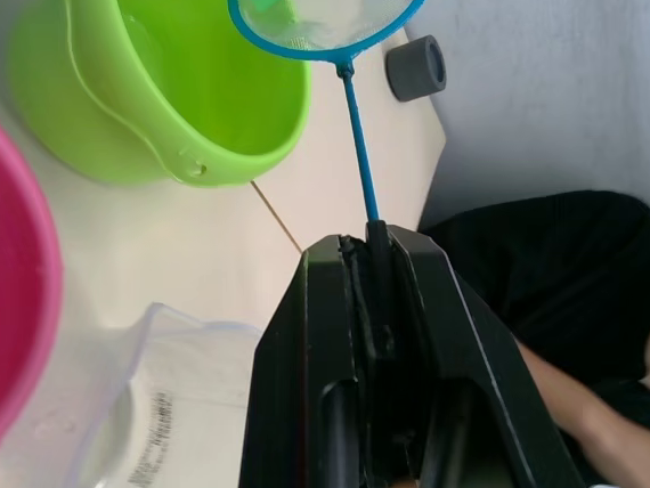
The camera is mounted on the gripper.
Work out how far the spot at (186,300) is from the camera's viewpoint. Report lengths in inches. That's 9.7 in.
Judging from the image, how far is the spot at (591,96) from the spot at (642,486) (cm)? Looks like 51.9 cm.
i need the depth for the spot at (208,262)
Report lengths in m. Its depth is about 0.266 m.
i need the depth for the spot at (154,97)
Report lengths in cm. 14.8 cm, roughly.
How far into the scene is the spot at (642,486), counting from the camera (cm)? About 57.2 cm from the camera.
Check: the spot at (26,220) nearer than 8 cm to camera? No.
